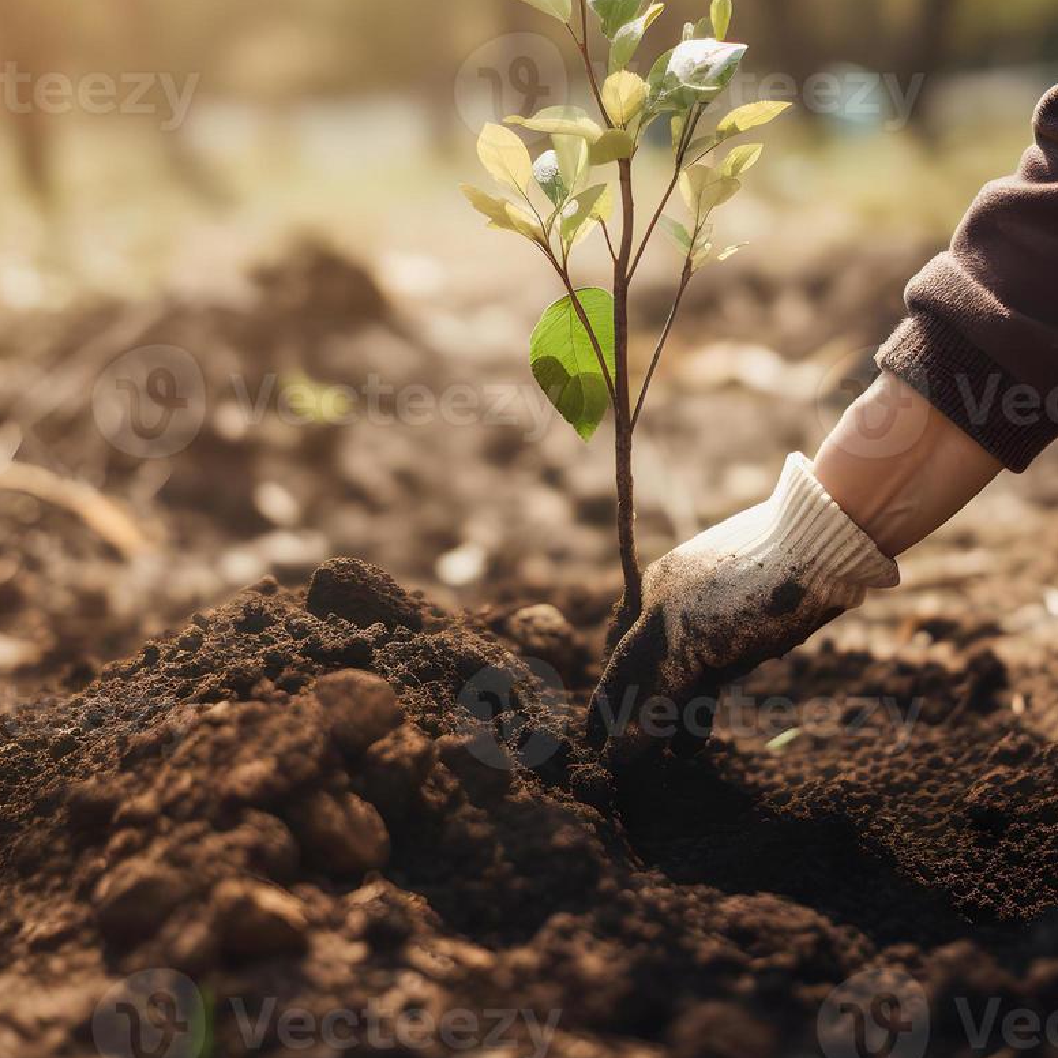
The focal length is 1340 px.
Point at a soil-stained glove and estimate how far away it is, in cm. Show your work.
Pixel: (730, 614)
Endpoints: (593, 738), (843, 514)
Span in pixels = sqrt((843 - 593)^2 + (738 - 514)^2) = 336 px
True span ≈ 14.7 cm
Distance = focal length * true span / span in pixels = 1340 * 14.7 / 336 = 58.6 cm
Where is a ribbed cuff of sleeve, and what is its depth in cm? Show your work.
Pixel: (967, 387)
Endpoints: (896, 330), (1040, 451)
Span in pixels = sqrt((1040 - 896)^2 + (451 - 330)^2) = 188 px
True span ≈ 7.9 cm
Distance = focal length * true span / span in pixels = 1340 * 7.9 / 188 = 56.3 cm
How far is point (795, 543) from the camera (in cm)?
57.5
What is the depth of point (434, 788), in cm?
53.1
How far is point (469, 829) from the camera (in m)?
0.517
